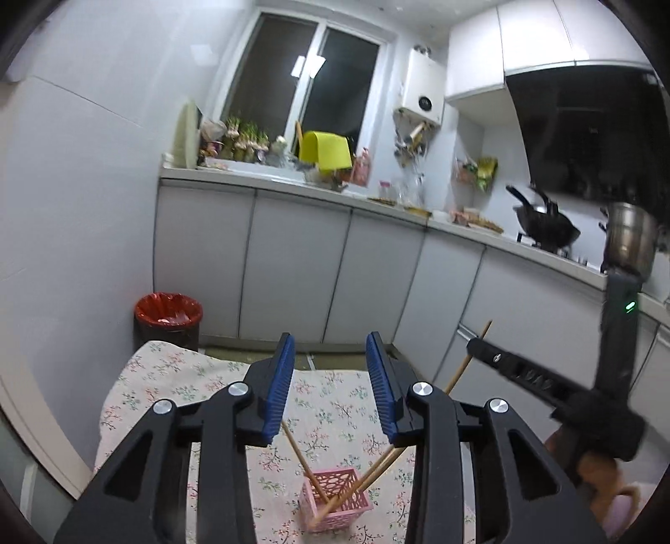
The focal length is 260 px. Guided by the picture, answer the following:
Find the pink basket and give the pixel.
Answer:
(337,504)

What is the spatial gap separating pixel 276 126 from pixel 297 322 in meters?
1.193

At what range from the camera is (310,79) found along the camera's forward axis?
1360mm

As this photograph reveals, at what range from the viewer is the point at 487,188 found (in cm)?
135.6

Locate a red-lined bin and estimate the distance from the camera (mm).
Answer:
(168, 312), 828 mm

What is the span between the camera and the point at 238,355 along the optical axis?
1.068m

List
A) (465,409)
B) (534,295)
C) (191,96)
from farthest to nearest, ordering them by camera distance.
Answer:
(191,96), (534,295), (465,409)

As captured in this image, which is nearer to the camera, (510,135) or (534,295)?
(534,295)

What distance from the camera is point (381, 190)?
1.582m

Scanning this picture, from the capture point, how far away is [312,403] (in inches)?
20.35

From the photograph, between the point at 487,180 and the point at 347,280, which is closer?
the point at 347,280

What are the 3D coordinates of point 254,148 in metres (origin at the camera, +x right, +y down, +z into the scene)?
(-0.450, -0.756, 1.341)

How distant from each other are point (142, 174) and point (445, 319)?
125.7 centimetres

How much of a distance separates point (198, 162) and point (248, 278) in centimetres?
77.2

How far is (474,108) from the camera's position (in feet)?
3.716

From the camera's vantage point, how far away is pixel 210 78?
102.8cm

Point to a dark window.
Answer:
(302, 88)

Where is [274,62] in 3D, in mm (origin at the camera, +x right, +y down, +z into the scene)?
(-381, -1443, 1257)

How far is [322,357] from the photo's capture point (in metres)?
1.221

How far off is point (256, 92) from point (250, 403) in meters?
1.795

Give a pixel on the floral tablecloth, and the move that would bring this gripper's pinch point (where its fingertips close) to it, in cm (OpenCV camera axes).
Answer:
[168,377], offset (-34.0, 17.4, 30.2)
